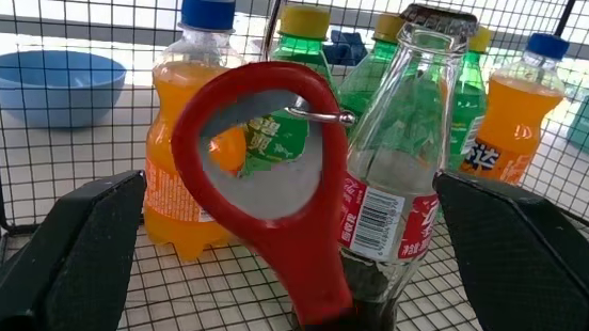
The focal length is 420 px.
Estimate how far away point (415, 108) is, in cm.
17.7
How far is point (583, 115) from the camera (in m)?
0.605
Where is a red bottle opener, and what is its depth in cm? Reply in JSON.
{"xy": [295, 239], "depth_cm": 13.2}
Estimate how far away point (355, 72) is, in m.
0.297
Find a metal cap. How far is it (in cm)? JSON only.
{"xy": [451, 22], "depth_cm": 16.5}
